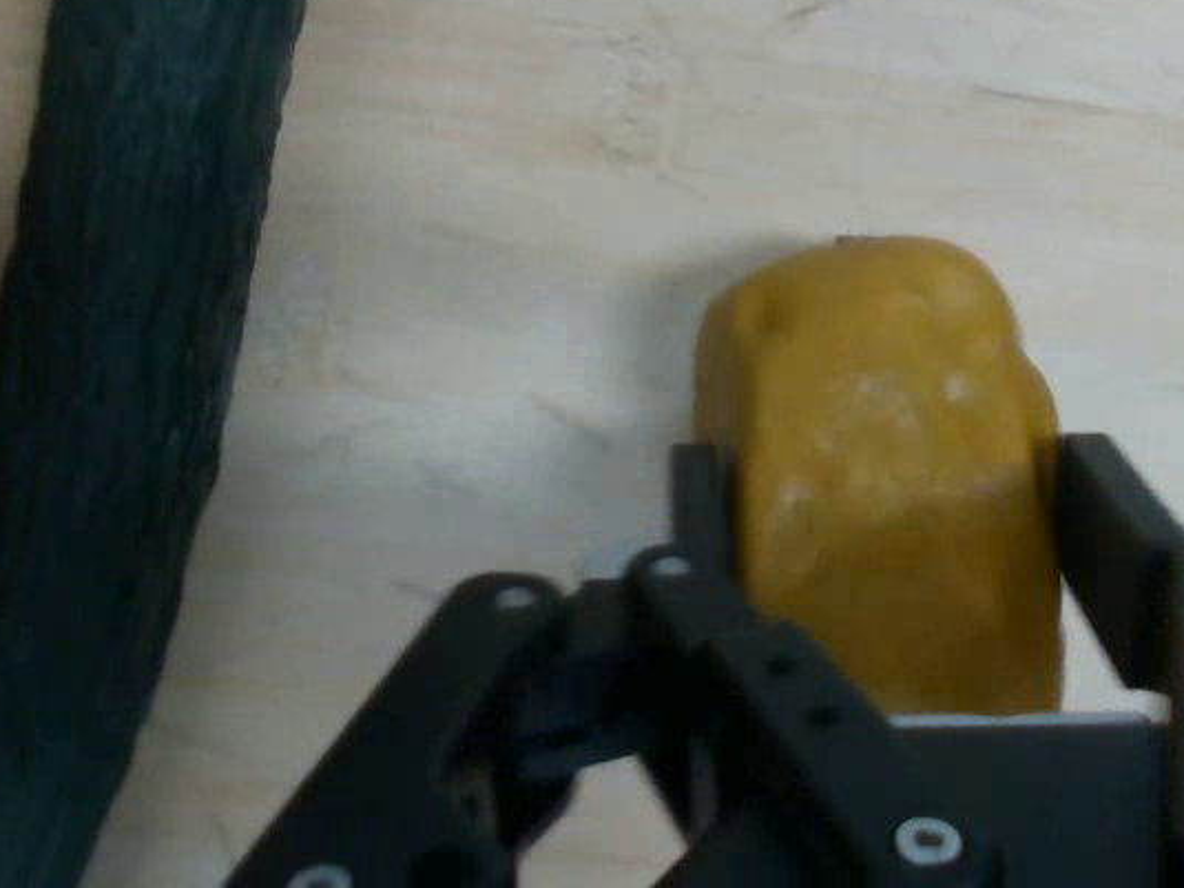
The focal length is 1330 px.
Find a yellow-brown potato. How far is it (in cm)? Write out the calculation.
Location: (895, 468)
Edge pixels: (734, 480), (1055, 473)
Span in pixels = √((1055 - 734)² + (480 - 473)²) = 321 px
True span ≈ 4.5 cm
Distance from the camera = focal length × true span / span in pixels = 1330 × 4.5 / 321 = 18.6 cm
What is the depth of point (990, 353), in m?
0.189
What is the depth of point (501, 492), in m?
0.232
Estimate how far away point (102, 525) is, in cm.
19.1
